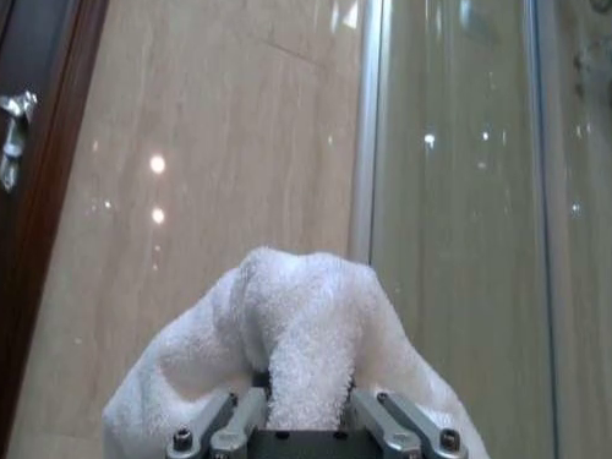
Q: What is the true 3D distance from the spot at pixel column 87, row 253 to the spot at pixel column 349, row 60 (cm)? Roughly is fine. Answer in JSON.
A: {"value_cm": 56}
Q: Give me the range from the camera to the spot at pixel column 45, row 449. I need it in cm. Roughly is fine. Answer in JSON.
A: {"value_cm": 48}
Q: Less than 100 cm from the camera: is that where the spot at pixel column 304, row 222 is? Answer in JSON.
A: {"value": true}
